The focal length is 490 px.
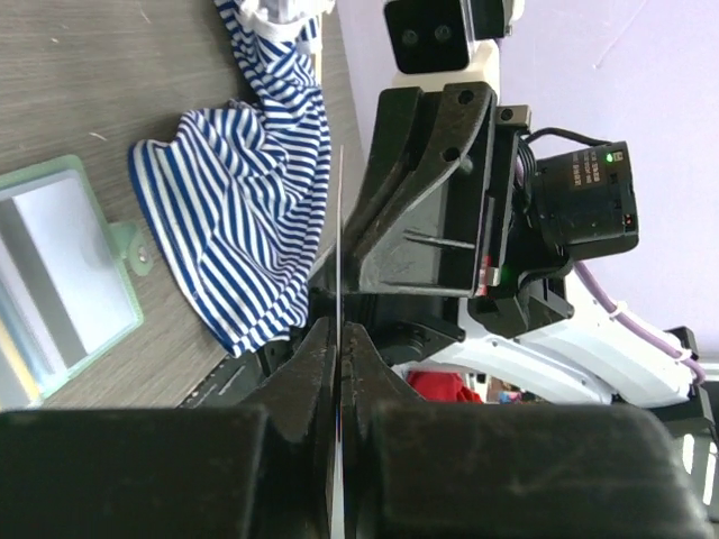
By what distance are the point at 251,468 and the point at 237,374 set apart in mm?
367

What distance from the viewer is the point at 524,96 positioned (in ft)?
2.02

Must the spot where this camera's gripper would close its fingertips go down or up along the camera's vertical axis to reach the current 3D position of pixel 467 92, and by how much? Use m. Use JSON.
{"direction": "up", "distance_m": 0.103}

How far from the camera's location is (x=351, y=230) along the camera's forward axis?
0.19m

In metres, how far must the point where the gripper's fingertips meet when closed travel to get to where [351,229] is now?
0.05

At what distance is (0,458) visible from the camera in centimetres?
3.1

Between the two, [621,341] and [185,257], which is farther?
[621,341]

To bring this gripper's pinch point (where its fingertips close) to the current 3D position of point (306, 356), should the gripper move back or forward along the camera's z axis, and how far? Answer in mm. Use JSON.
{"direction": "back", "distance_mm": 39}

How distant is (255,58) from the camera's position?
385mm

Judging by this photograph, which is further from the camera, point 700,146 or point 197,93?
point 700,146

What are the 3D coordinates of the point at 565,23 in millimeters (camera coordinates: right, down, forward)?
(241, -288, 573)

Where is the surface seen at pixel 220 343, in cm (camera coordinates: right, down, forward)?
(-10.2, 5.4, 35.1)

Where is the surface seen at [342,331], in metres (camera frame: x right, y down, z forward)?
(-0.005, 0.017, 0.135)

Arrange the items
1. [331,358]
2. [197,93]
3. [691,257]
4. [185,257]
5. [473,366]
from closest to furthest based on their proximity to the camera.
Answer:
[331,358], [185,257], [197,93], [473,366], [691,257]

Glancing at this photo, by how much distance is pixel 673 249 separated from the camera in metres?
0.65

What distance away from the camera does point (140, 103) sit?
298mm

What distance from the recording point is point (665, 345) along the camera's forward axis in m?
0.45

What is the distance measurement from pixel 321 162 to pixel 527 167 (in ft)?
0.70

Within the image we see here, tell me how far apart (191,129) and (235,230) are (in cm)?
8.0

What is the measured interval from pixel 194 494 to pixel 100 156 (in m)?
0.28

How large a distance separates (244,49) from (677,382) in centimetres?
47.1

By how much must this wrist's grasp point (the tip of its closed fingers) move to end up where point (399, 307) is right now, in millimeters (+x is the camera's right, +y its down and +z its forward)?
(42, 14, 280)

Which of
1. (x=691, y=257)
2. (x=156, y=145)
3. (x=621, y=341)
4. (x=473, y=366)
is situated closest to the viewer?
(x=156, y=145)

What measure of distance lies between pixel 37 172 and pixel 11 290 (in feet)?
0.20

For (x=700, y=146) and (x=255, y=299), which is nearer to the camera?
(x=255, y=299)

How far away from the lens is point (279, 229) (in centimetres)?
41.2

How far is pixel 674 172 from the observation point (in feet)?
2.00
